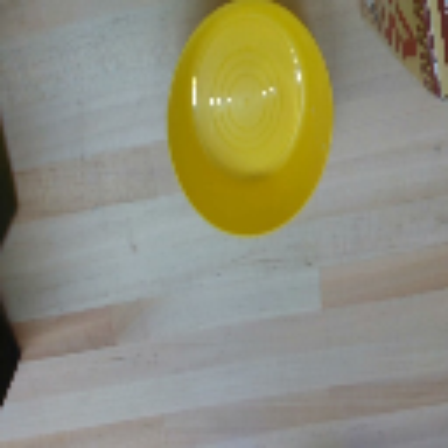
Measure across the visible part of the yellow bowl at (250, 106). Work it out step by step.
Real size ≈ 12.3 cm
Edge pixels: (169, 117), (330, 117)
Size in the image = 330 − 169 = 161 px
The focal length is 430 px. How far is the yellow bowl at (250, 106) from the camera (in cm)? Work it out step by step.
Distance = focal length × real size / size in the image = 430 × 12.3 / 161 = 32.9 cm
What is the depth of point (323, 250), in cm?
39.3
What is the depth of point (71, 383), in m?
0.446
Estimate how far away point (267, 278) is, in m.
0.402
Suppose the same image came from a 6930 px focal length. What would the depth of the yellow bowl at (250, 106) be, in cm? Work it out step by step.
Distance = focal length × real size / size in the image = 6930 × 12.3 / 161 = 529.4 cm
